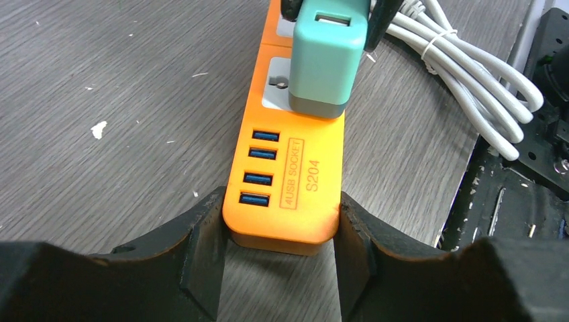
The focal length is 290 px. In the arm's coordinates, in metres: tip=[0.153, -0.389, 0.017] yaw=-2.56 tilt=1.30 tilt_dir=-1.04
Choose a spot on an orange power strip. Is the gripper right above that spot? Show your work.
Orange power strip: at (281, 204)
Going straight down, the gripper lands at: (279, 197)
Error right in the picture ≈ -0.004 m
Error up in the picture ≈ -0.012 m
Picture right, in the arm's axes = (cos(yaw), sin(yaw)) = (cos(-2.56), sin(-2.56)) = (-0.836, -0.549)
Picture up, in the arm's axes = (-sin(yaw), cos(yaw)) = (0.549, -0.836)
Move = error right * picture right + error up * picture up = -0.004 * (-0.836, -0.549) + (-0.012) * (0.549, -0.836) = (-0.003, 0.012) m
New position = tip + move = (0.153, -0.389) + (-0.003, 0.012) = (0.150, -0.377) m
Length of the move = sqrt((-0.003)^2 + 0.012^2) = 0.012 m
Lined up (within 0.02 m)? 0.012 < 0.02, so yes
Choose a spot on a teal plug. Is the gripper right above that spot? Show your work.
Teal plug: at (331, 26)
Going straight down, the gripper lands at: (279, 197)
Error right in the picture ≈ 0.004 m
Error up in the picture ≈ 0.039 m
Picture right, in the arm's axes = (cos(yaw), sin(yaw)) = (cos(-2.56), sin(-2.56)) = (-0.836, -0.549)
Picture up, in the arm's axes = (-sin(yaw), cos(yaw)) = (0.549, -0.836)
Move = error right * picture right + error up * picture up = 0.004 * (-0.836, -0.549) + 0.039 * (0.549, -0.836) = (0.018, -0.035) m
New position = tip + move = (0.153, -0.389) + (0.018, -0.035) = (0.171, -0.424) m
Length of the move = sqrt(0.018^2 + (-0.035)^2) = 0.039 m
Lined up (within 0.02 m)? 0.039 >= 0.02, so no
